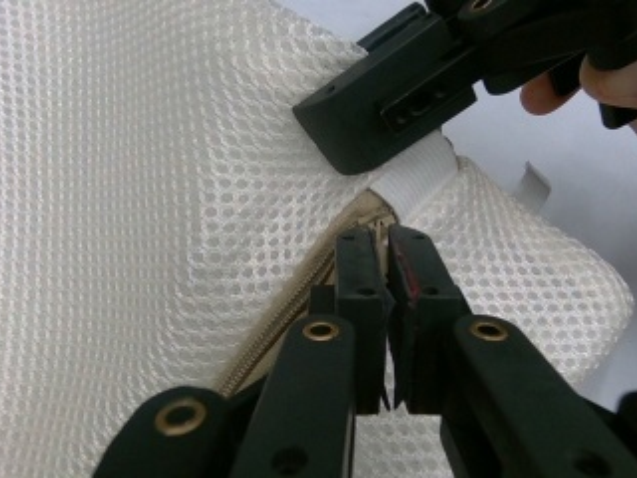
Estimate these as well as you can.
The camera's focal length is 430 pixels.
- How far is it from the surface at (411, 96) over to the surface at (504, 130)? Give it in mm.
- 148mm
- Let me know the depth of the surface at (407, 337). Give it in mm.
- 76mm
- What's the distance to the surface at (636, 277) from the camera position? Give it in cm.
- 18.8cm
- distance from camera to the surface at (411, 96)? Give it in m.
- 0.104m
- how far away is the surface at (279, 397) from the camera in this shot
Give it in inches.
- 2.2in
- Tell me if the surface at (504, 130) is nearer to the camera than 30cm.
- Yes
